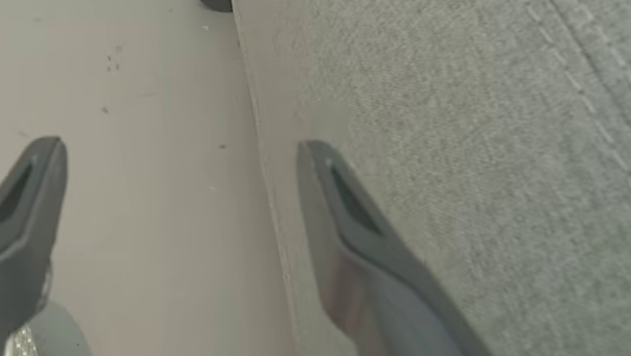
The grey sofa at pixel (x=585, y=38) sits 141 mm from the camera.
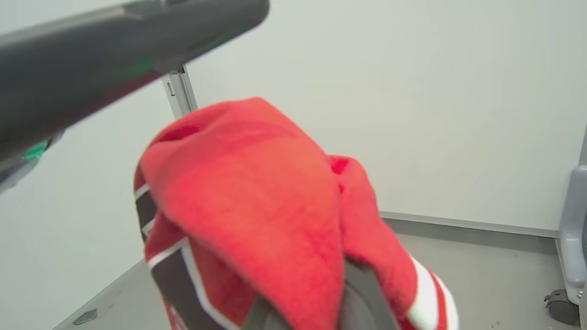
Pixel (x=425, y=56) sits 722 mm from the camera.
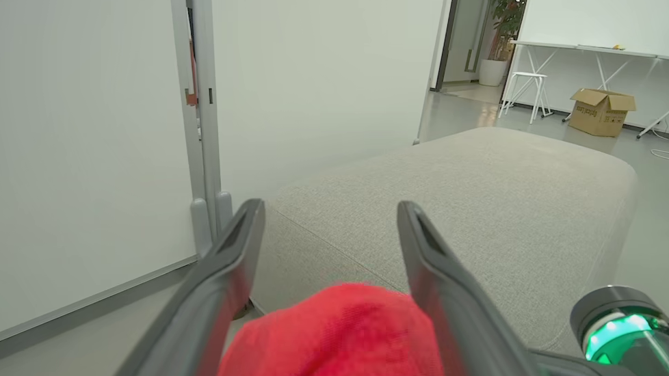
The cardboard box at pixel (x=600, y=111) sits 2792 mm from the camera.
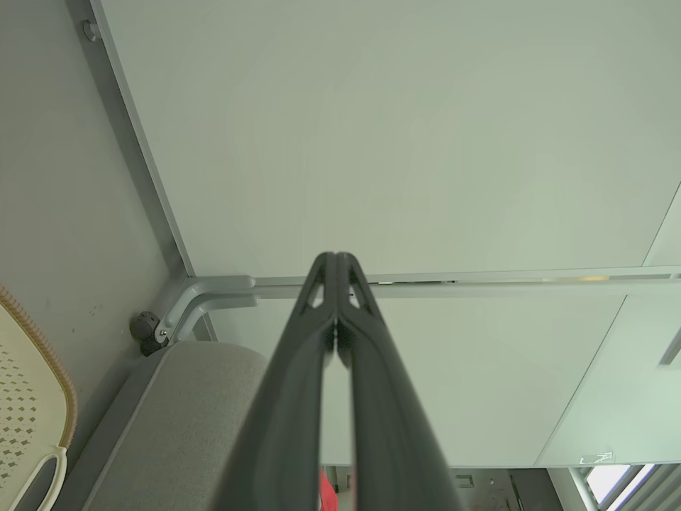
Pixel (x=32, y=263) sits 526 mm from the camera.
